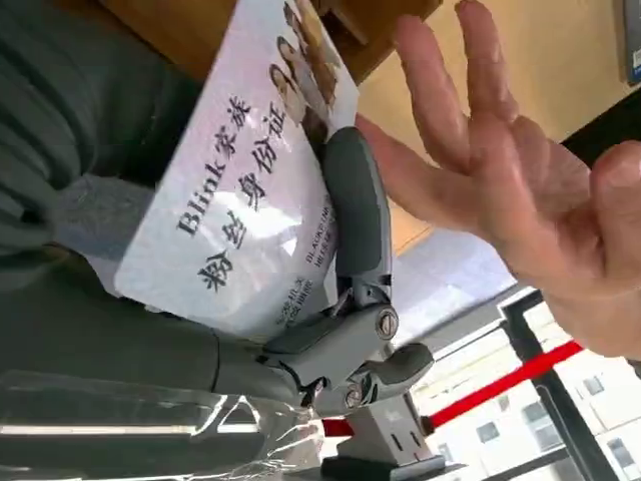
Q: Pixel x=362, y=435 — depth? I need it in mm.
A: Its depth is about 1154 mm.
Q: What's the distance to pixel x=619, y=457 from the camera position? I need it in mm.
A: About 2547 mm from the camera.
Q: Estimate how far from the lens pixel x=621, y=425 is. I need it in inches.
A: Pixel x=621, y=425 sits about 102.3 in away.
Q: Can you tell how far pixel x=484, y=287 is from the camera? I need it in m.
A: Around 2.958 m.
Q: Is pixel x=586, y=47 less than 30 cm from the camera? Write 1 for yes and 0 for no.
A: 0
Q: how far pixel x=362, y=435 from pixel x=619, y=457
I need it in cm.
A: Best guess: 240.5 cm.
